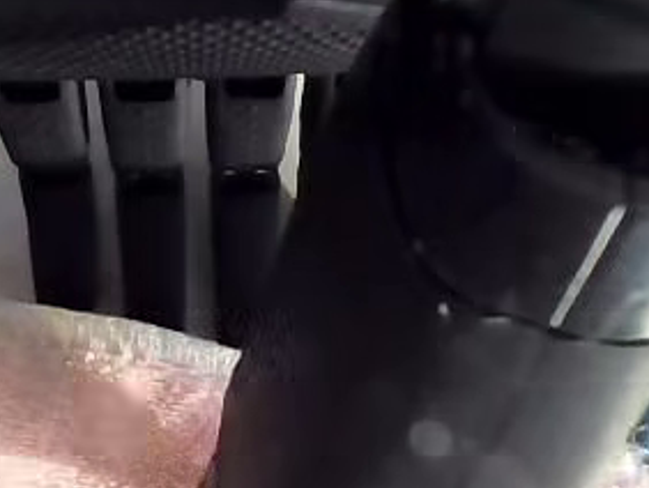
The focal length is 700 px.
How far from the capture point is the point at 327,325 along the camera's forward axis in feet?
0.199

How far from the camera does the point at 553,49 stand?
5.3 centimetres

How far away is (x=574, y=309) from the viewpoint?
53mm

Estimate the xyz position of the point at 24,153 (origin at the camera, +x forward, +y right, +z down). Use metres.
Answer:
(0.118, -0.052, -0.016)

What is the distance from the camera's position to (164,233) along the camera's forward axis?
0.415 feet

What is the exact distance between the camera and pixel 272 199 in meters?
0.130

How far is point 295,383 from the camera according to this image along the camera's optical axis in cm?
6.4

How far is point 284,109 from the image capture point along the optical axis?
12.2cm

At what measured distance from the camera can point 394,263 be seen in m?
0.056

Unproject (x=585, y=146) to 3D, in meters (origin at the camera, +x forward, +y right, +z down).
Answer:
(0.050, 0.018, -0.006)

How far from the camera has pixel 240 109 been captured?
0.393 feet

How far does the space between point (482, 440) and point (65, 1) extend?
0.167 feet

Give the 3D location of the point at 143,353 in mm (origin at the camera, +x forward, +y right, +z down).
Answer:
(110, -30, 18)
